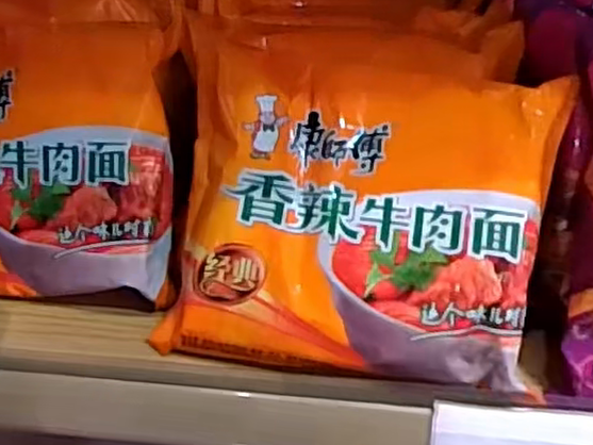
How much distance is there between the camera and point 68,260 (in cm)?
34.0

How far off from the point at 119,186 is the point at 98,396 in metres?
0.101

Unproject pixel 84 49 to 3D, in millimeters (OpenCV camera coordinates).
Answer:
(-102, -83, 329)

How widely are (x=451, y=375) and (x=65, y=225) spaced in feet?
0.614

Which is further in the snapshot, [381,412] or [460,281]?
[381,412]

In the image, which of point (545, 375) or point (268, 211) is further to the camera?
point (545, 375)

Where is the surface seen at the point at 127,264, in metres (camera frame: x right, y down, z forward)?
(-0.081, 0.020, 0.333)

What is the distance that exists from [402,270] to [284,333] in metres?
0.058

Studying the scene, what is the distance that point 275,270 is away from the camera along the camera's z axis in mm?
313

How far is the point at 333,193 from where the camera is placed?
317 millimetres

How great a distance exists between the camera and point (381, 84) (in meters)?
0.329

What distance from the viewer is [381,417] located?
33.5 cm

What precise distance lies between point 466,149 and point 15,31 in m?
0.219

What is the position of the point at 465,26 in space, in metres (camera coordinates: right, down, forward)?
(0.085, -0.102, 0.379)

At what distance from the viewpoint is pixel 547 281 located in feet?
1.192

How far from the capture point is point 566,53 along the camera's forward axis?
34.2 cm

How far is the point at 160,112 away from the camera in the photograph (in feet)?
1.100

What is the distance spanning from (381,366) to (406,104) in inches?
4.50

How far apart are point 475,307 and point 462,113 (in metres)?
0.083

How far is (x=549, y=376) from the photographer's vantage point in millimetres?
352
